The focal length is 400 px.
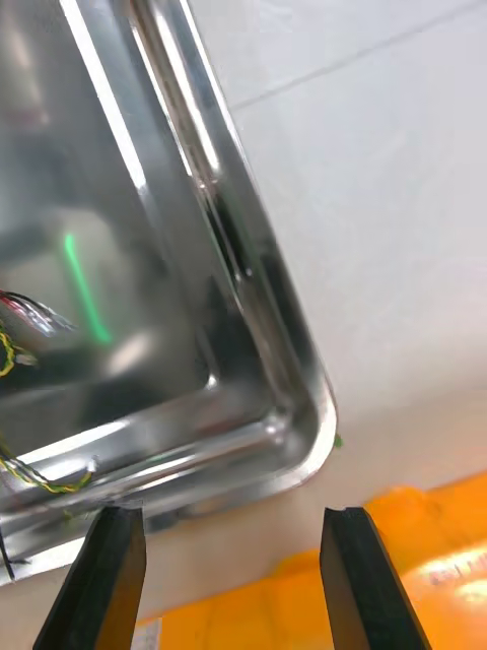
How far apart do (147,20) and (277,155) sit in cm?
9.3

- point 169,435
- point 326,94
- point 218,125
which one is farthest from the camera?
point 169,435

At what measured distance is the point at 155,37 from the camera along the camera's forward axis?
0.658 ft

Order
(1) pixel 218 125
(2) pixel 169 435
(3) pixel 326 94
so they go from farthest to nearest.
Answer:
(2) pixel 169 435 → (3) pixel 326 94 → (1) pixel 218 125

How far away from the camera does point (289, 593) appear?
0.223m

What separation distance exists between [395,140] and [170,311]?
0.499 ft

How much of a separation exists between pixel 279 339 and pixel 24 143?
17.6 cm

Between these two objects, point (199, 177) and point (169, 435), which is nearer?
point (199, 177)

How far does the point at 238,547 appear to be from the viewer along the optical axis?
0.245 m

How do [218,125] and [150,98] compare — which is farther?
[150,98]

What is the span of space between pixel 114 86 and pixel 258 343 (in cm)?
15.9

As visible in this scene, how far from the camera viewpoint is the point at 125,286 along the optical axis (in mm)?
226

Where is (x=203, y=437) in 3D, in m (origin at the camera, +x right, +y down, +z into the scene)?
(-0.018, 0.066, 0.235)

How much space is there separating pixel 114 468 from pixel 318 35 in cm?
26.6

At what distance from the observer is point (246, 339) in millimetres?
227

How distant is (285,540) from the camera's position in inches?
9.57

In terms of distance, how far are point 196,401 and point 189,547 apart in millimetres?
94

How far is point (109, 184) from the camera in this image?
0.717ft

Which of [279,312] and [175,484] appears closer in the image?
[279,312]

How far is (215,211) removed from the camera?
217mm

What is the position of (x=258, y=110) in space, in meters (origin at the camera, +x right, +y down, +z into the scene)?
(0.012, -0.114, 0.212)

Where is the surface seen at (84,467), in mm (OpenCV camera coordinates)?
(-91, 86, 241)

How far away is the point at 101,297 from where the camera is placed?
227 mm
